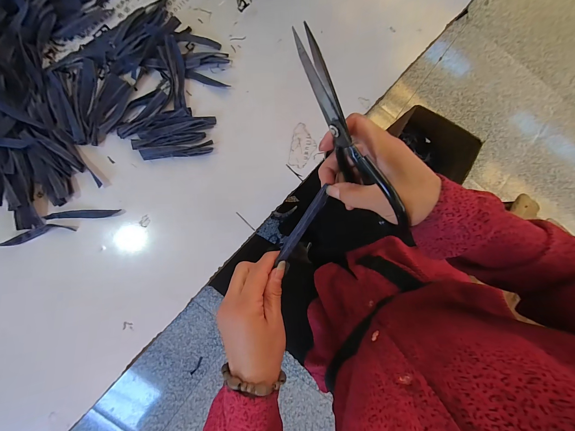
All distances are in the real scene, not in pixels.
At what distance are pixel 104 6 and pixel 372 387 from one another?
0.532 meters

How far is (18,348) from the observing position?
30.5cm

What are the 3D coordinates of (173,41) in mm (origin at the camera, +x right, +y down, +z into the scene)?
(-140, -213, 302)

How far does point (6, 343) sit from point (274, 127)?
0.430 metres

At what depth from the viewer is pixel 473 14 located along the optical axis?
1170mm

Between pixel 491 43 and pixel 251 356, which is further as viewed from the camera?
pixel 491 43

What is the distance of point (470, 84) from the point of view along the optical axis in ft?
3.869

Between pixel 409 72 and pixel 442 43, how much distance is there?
8.62 inches

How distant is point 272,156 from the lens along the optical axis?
1.066 ft

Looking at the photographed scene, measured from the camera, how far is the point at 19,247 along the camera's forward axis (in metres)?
0.299

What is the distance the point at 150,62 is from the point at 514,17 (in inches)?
68.08

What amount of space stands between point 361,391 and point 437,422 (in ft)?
0.232

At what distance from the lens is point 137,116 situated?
30.6 centimetres

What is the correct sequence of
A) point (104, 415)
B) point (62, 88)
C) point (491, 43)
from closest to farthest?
1. point (62, 88)
2. point (104, 415)
3. point (491, 43)

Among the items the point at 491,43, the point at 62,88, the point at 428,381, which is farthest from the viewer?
the point at 491,43

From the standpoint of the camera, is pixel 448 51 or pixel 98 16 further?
pixel 448 51

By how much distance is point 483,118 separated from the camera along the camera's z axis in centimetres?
117.0

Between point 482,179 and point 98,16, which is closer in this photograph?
point 98,16

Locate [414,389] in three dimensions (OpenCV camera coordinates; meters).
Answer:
(0.109, 0.150, 0.212)

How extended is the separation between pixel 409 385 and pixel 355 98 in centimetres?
32.8

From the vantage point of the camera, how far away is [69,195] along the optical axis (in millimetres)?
304

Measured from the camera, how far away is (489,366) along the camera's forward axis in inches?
7.43

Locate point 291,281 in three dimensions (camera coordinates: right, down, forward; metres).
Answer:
(0.008, 0.156, 0.580)
